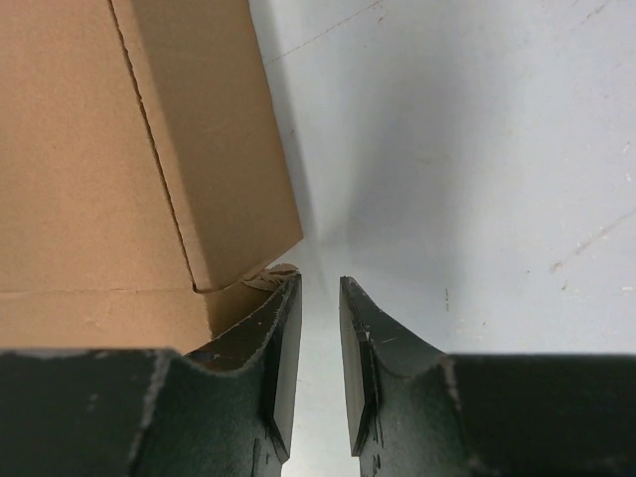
Estimate the camera's range to pixel (x=116, y=213). Reply in plain English. Answer: From the viewpoint of this photo, pixel (x=116, y=213) is 12.3 cm away.
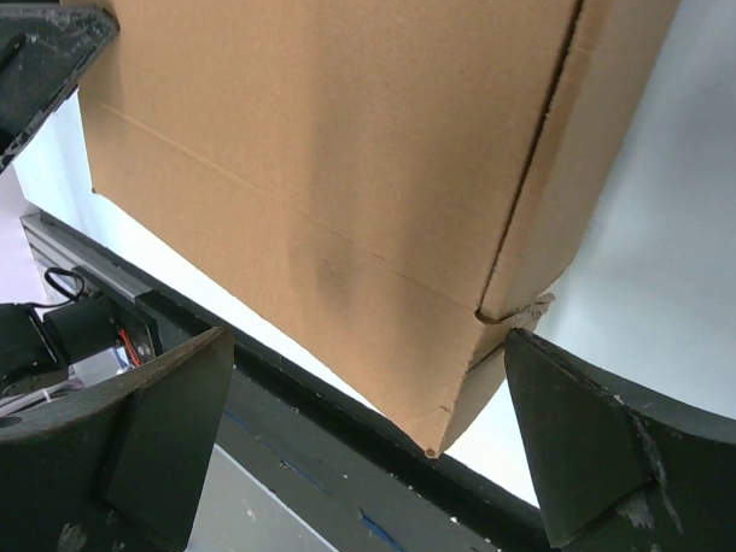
Estimate the camera's range to pixel (x=75, y=324). Reply in plain English. Answer: From the viewpoint of this photo, pixel (x=75, y=324) is 49.3 cm away.
